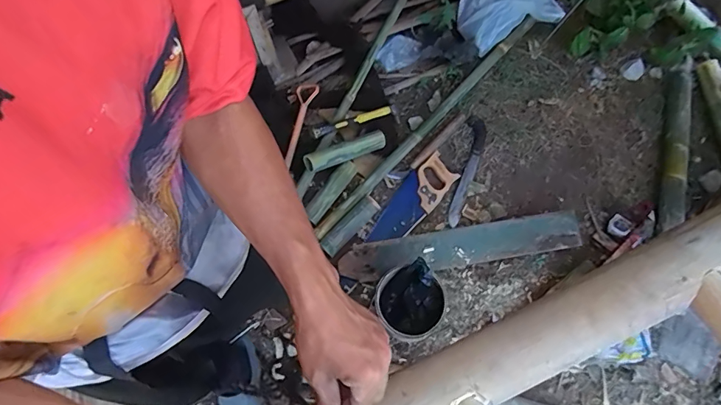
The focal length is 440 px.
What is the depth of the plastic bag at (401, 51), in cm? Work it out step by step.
Edge pixels: (376, 55), (420, 55)
True span ≈ 16.3 cm
Span in pixels = 420 - 376 = 44 px
Depth = focal length · true span / span in pixels = 440 · 16.3 / 44 = 163.0 cm
